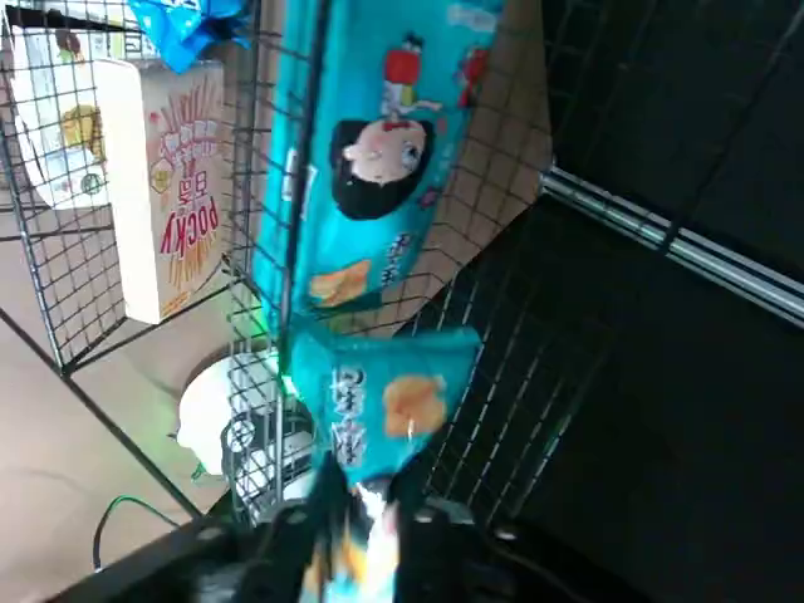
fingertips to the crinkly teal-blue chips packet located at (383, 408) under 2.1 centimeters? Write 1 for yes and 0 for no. 0
